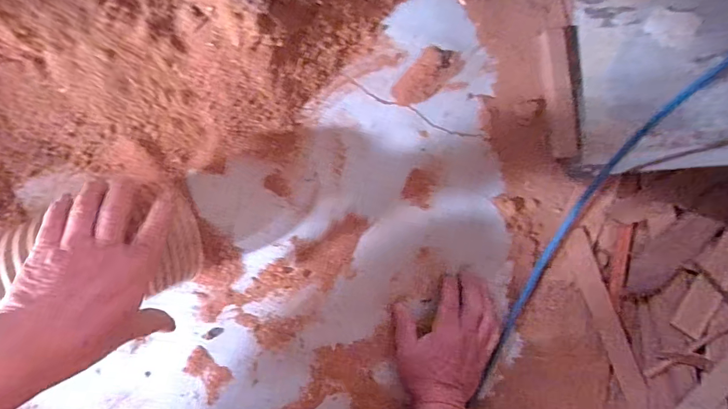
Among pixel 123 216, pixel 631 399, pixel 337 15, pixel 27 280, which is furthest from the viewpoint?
pixel 631 399

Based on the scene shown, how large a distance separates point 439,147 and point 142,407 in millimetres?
448

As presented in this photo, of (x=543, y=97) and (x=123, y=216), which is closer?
(x=123, y=216)

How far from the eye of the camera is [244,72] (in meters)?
0.427

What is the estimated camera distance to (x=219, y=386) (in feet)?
1.539

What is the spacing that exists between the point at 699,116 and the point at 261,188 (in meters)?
0.465

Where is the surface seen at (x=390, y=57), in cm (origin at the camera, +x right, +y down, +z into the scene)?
(3.1, -17.0, 48.1)

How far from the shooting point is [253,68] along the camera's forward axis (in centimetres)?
42.6

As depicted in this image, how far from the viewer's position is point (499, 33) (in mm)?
493

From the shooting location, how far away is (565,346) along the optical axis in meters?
0.513

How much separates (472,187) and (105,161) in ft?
1.354

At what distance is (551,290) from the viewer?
0.504 metres

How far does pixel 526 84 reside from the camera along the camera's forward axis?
0.494 metres

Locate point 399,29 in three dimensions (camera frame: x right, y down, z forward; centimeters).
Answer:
(4.1, -20.2, 47.9)

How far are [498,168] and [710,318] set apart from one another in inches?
11.87

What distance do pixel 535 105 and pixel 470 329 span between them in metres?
0.272

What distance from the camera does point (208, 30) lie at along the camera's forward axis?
401 mm

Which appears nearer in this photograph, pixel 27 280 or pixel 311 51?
pixel 27 280

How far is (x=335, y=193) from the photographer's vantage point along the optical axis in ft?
1.565

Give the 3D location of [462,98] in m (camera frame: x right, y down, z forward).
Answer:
(0.116, -0.124, 0.491)

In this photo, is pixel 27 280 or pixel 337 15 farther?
pixel 337 15

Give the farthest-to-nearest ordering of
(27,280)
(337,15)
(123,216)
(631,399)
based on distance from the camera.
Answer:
(631,399)
(337,15)
(123,216)
(27,280)

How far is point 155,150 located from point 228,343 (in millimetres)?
227
